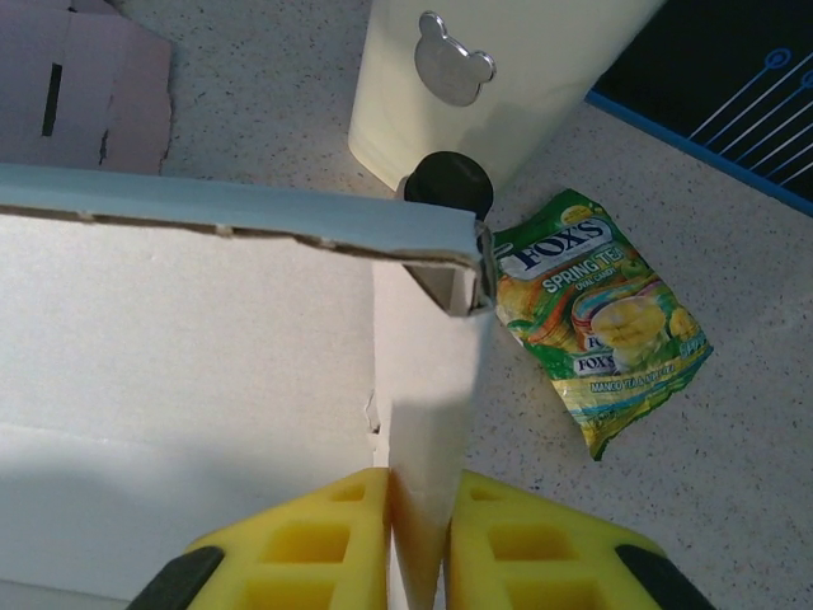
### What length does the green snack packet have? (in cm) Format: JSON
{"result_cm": 15.5}

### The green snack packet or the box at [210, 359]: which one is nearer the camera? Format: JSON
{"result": "box"}

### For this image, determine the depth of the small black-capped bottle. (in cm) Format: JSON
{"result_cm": 24.2}

